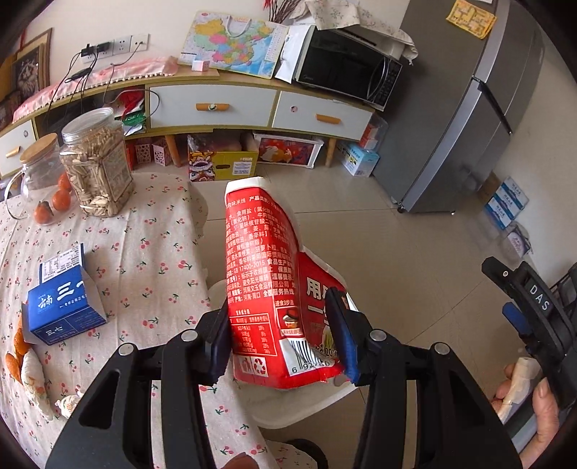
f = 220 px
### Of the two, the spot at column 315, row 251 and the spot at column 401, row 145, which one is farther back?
spot at column 401, row 145

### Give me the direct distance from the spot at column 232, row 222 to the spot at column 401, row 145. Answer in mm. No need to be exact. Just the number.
1156

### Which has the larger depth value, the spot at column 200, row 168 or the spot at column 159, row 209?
spot at column 200, row 168

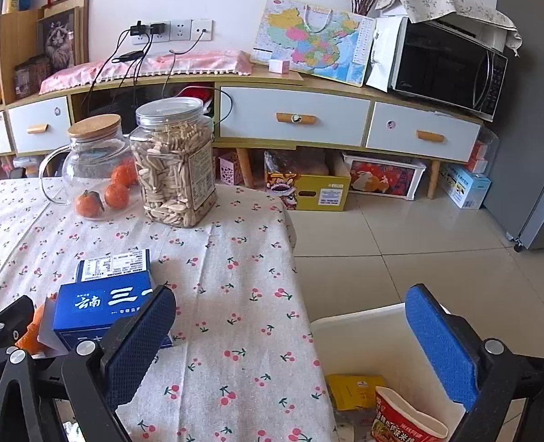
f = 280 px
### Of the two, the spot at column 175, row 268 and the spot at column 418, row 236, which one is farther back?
spot at column 418, row 236

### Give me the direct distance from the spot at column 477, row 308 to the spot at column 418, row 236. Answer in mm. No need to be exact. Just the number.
329

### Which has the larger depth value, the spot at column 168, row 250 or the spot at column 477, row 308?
spot at column 477, row 308

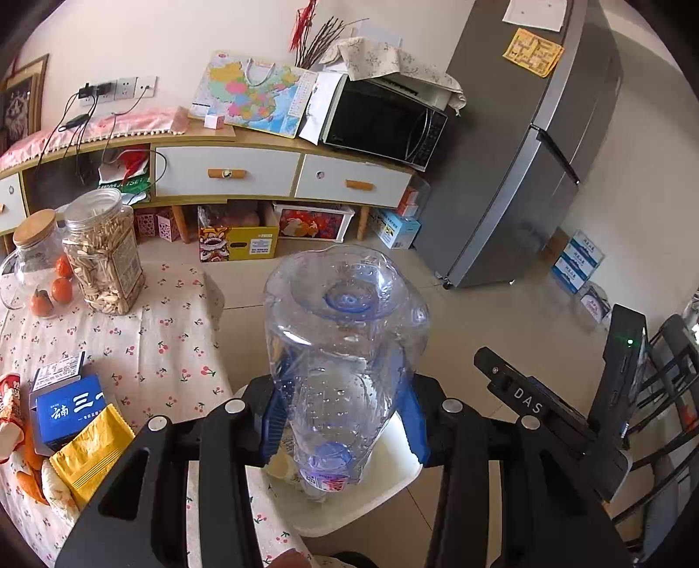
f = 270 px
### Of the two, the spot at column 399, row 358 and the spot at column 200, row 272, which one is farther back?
spot at column 200, row 272

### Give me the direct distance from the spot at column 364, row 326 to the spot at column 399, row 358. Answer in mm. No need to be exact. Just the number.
16

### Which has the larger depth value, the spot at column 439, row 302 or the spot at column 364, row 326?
spot at column 439, row 302

